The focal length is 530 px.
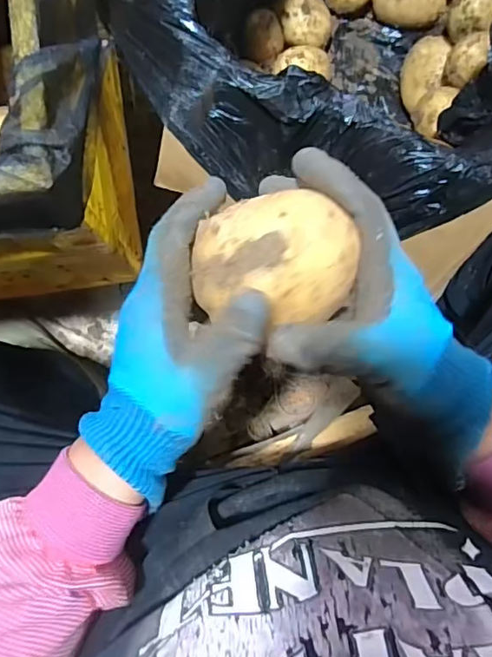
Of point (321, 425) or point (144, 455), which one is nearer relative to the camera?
point (144, 455)

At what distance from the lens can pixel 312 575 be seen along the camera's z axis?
0.861 feet

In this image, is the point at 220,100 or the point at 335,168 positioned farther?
the point at 220,100

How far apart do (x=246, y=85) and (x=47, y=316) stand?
49.0 centimetres

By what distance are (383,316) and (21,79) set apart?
0.256m

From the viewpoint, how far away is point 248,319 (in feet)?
0.812

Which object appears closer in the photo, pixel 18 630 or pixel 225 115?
pixel 18 630

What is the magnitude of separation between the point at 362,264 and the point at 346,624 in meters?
0.173

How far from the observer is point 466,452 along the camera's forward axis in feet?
1.010

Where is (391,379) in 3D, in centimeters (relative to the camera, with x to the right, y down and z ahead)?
(7.8, 2.7, 28.5)

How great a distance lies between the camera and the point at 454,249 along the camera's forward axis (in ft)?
1.468

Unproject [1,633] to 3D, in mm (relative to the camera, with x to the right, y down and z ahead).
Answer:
(-121, 149, 273)

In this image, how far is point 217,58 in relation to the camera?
388mm

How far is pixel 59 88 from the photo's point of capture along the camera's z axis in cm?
32.3

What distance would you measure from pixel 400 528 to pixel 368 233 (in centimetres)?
16.5

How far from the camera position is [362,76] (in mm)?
763

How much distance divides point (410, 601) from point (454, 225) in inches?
11.48

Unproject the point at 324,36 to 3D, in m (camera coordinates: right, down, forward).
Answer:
(0.112, -0.415, 0.719)

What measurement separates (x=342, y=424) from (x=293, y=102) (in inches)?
11.84

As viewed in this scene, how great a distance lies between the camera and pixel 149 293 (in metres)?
0.285

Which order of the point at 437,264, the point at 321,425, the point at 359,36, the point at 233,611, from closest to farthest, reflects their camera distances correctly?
1. the point at 233,611
2. the point at 437,264
3. the point at 321,425
4. the point at 359,36

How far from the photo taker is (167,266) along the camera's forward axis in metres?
0.283

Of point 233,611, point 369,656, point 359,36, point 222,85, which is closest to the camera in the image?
point 369,656
